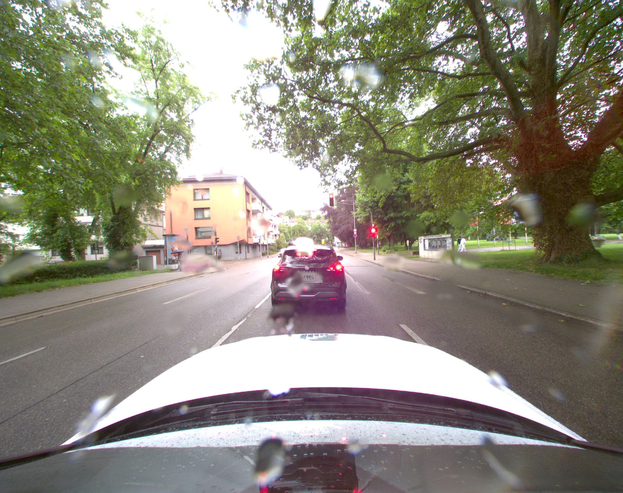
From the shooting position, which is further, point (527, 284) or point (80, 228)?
point (80, 228)

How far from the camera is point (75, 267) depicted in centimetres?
1398

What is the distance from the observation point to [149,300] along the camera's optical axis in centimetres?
790

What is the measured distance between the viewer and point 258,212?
43392 millimetres

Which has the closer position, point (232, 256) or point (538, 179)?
point (538, 179)

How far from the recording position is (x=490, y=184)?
20310 millimetres

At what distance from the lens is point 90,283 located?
459 inches

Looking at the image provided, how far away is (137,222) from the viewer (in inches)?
668

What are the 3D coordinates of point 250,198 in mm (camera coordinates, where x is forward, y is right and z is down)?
(39024, -10879, -7671)

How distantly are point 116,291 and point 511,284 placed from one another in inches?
569

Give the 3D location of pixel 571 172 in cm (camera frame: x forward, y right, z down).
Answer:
(913, 1001, -281)

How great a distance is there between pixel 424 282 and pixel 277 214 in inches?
2570

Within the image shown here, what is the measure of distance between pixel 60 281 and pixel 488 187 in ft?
97.2

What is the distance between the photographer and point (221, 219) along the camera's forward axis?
111ft

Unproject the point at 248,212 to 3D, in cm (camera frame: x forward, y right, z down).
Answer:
(3836, -1106, -522)

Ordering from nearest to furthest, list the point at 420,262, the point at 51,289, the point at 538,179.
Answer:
the point at 538,179
the point at 51,289
the point at 420,262

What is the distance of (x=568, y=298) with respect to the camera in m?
5.51

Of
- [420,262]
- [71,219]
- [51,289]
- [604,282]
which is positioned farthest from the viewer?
[71,219]

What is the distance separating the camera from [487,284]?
7797 mm

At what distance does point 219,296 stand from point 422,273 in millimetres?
9558

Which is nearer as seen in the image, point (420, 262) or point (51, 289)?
point (51, 289)

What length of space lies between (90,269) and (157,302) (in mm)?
11925

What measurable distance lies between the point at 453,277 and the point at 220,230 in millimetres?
31327
